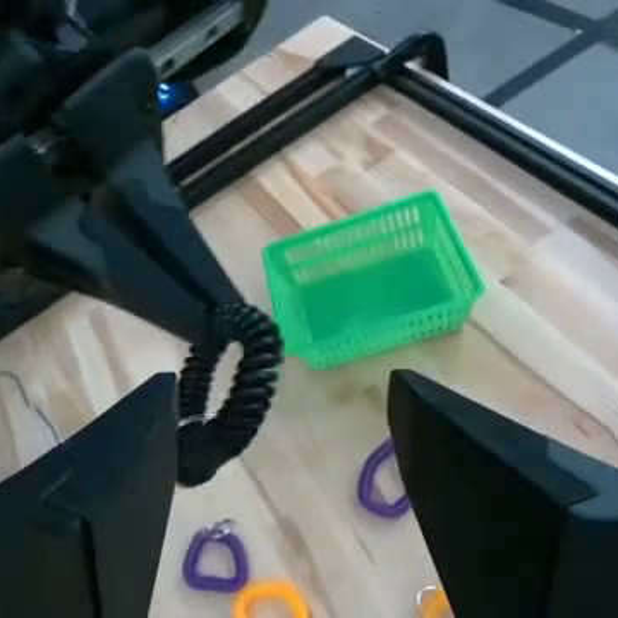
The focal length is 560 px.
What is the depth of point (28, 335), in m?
0.619
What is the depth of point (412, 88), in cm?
59.8
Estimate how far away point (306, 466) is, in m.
0.424
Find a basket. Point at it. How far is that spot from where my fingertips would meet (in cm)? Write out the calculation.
Where the fingertips would meet: pixel (295, 400), depth ≈ 10.9 cm
Basket: pixel (373, 282), depth ≈ 49.1 cm
Ahead = object depth − fingertip depth = 49.1 − 10.9 = 38.2 cm
Right of the fingertips ≈ 10.6 cm
Down from the fingertips ≈ -3.9 cm
Straight-line distance = √(ahead² + right² + down²) = √(38.2² + 10.6² + (-3.9)²) = 39.8 cm
